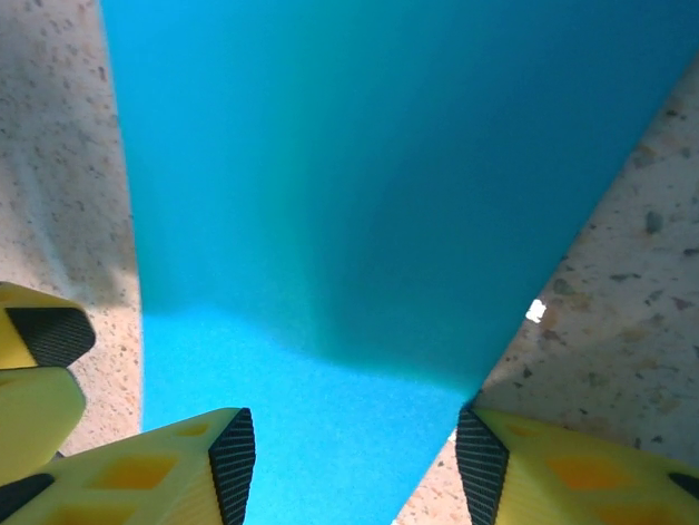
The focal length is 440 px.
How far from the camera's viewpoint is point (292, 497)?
0.140 m

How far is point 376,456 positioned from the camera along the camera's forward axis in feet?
0.360

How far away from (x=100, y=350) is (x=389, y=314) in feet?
0.505

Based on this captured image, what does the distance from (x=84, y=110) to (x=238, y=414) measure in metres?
0.102

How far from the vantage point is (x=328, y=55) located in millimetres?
76

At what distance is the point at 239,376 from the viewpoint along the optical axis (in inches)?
5.09

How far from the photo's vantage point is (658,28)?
5.2 cm

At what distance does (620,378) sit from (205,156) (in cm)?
9.6

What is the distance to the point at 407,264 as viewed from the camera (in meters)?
0.084

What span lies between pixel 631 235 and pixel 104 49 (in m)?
0.125

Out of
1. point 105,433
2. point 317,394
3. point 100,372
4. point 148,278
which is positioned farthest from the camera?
point 105,433

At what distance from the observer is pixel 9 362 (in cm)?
13.9

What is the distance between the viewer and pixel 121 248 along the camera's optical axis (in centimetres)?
14.4

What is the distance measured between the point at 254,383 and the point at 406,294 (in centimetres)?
6.3

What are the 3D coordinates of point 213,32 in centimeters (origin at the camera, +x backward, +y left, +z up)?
(-8.8, 2.8, 4.6)

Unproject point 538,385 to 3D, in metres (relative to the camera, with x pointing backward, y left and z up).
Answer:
(-0.079, -0.035, -0.022)

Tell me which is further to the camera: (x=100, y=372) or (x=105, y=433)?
(x=105, y=433)

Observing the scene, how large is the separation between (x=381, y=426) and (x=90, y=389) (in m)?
0.177

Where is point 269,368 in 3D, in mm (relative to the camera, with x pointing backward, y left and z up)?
(-120, 22, -29)

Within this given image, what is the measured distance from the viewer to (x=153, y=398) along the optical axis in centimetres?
17.1

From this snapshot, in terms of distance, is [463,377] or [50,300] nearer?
[463,377]

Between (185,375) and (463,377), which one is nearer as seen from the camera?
(463,377)

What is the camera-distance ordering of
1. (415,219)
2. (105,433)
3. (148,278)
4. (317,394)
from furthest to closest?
(105,433)
(148,278)
(317,394)
(415,219)
